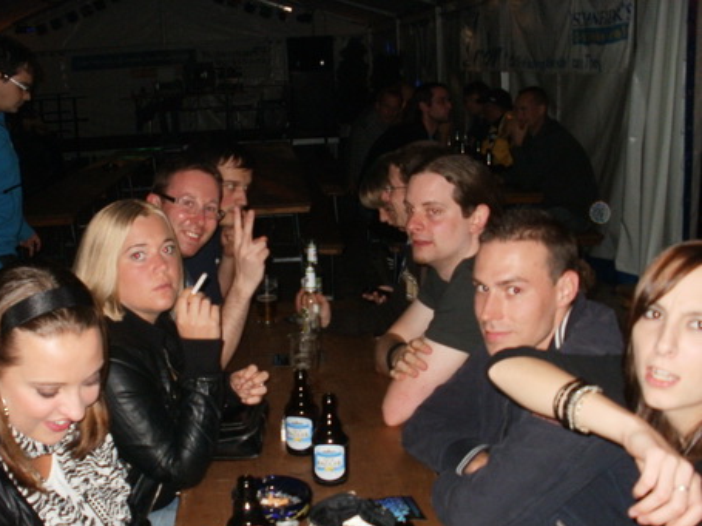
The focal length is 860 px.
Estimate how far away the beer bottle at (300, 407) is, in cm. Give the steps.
Opposite edges: (307, 371), (292, 454)
Real size ≈ 17.9 cm
Size in pixels = √((307 − 292)² + (454 − 371)²) = 84 px
Distance from the camera = focal length × real size / size in pixels = 860 × 17.9 / 84 = 183.3 cm
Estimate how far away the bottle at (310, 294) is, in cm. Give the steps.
Opposite edges: (309, 263), (310, 333)
Real size ≈ 21.0 cm
Size in pixels = √((310 − 309)² + (333 − 263)²) = 70 px
Distance from the camera = focal length × real size / size in pixels = 860 × 21.0 / 70 = 258.0 cm
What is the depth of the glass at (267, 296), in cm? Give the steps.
Opposite edges: (269, 275), (262, 324)
Real size ≈ 15.7 cm
Size in pixels = √((269 − 262)² + (324 − 275)²) = 49 px
Distance from the camera = focal length × real size / size in pixels = 860 × 15.7 / 49 = 275.6 cm
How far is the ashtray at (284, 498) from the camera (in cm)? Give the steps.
Opposite edges: (257, 497), (312, 497)
Real size ≈ 10.1 cm
Size in pixels = 312 − 257 = 55 px
Distance from the camera = focal length × real size / size in pixels = 860 × 10.1 / 55 = 157.9 cm
